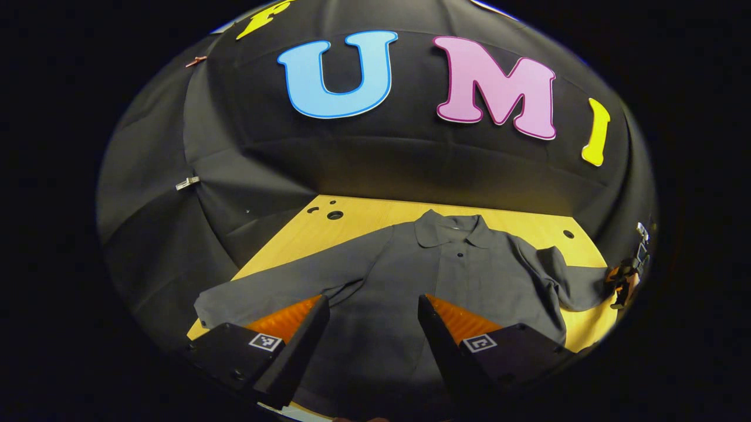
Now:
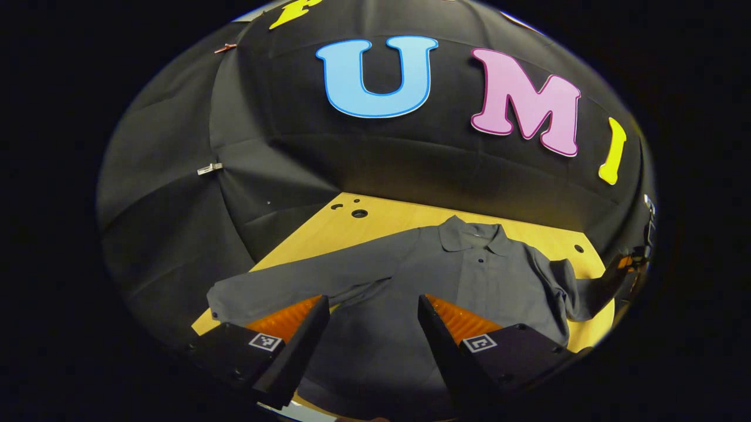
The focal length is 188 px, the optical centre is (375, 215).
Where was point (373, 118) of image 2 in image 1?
[336, 118]
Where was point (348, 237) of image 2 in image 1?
[325, 240]
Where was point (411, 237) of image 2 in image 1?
[386, 235]
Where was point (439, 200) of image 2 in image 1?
[415, 195]
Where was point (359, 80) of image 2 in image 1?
[320, 80]
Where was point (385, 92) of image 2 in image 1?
[346, 90]
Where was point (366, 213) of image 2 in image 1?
[341, 214]
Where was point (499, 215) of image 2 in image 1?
[480, 206]
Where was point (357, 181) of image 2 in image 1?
[331, 183]
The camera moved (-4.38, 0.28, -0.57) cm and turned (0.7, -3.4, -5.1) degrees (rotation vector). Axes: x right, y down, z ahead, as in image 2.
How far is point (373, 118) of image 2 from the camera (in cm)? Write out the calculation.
In image 1: (336, 118)
Lens distortion: too large to triangulate
Estimated depth ~ 45.9 cm
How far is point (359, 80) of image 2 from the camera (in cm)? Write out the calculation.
In image 1: (320, 80)
Lens distortion: too large to triangulate
Estimated depth ~ 38.3 cm
